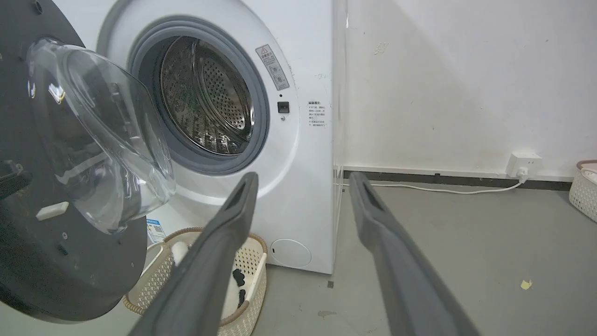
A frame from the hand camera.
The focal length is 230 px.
| d(pixel (x=311, y=255), pixel (x=261, y=34)) (millimetres) | 515 |
| pixel (x=253, y=17) camera distance (millimetres) | 378 |
| range to pixel (x=261, y=34) (millimetres) | 391 |
